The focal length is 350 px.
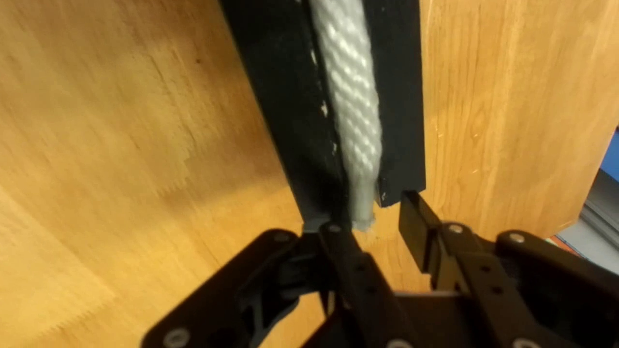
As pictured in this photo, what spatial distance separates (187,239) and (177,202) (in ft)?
0.10

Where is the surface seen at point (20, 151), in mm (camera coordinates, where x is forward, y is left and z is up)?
(159, 130, 11)

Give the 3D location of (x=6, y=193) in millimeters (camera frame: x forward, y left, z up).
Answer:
(167, 143, -8)

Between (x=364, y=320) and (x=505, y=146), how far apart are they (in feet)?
0.90

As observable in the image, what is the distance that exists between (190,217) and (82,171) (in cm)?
6.3

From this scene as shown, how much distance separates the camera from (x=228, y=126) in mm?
191

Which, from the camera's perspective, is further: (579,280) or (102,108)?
(102,108)

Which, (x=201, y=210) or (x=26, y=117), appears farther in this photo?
(x=201, y=210)

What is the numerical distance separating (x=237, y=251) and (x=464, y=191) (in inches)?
7.90

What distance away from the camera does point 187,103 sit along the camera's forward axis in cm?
17.6

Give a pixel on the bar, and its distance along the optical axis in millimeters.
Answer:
[286, 86], 129 millimeters

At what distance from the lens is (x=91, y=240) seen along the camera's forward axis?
198 mm

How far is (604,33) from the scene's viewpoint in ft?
0.88

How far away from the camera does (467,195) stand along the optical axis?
12.50 inches

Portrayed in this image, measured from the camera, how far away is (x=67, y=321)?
0.734 feet

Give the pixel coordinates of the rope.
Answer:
[350,86]

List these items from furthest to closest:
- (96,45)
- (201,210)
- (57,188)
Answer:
(201,210)
(57,188)
(96,45)

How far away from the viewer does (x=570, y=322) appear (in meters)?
0.10

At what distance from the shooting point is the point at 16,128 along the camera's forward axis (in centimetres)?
15.4
